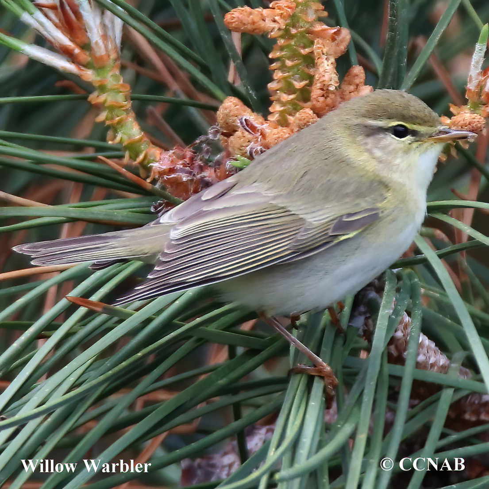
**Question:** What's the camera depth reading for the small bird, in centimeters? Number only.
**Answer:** 21.5

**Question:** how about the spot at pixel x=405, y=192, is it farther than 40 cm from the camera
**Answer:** no

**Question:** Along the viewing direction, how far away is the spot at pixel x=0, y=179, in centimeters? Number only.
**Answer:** 24.1

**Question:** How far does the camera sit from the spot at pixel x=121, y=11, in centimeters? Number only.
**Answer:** 18.9

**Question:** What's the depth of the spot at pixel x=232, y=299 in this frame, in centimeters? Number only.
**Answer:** 20.1

